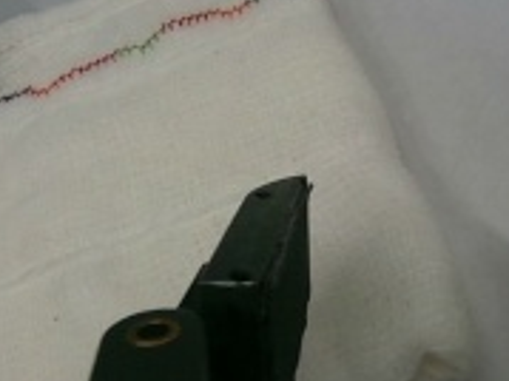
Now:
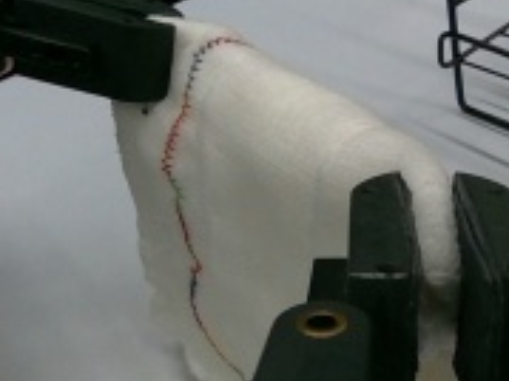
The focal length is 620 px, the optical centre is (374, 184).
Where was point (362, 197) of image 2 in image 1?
on the gripper
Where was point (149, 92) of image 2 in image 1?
moved
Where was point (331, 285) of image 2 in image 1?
on the gripper
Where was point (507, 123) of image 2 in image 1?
out of view
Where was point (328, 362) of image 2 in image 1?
on the gripper
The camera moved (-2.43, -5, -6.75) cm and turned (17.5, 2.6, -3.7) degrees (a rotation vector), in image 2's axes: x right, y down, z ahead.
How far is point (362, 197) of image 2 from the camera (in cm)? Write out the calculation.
Match in image 1: it moves with the camera, so can't triangulate
Depth ≈ 9.3 cm
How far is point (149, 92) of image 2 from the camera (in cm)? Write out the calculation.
Match in image 1: it moved, so can't triangulate
Depth ≈ 17.2 cm
